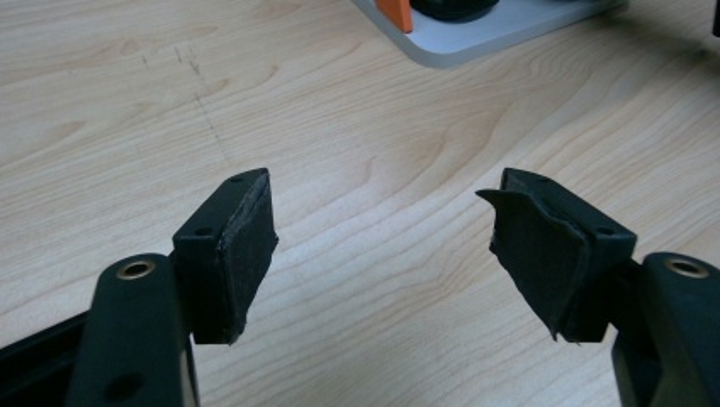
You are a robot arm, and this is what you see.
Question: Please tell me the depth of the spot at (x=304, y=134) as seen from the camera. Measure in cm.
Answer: 20.7cm

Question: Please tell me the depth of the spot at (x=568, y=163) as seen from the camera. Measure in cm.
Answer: 21.3cm

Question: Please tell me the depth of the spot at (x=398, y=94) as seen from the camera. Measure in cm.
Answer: 23.3cm

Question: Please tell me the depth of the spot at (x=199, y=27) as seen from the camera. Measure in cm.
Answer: 25.4cm

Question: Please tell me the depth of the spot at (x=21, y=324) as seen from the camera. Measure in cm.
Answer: 14.1cm

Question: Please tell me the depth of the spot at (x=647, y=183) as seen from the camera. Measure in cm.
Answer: 20.9cm

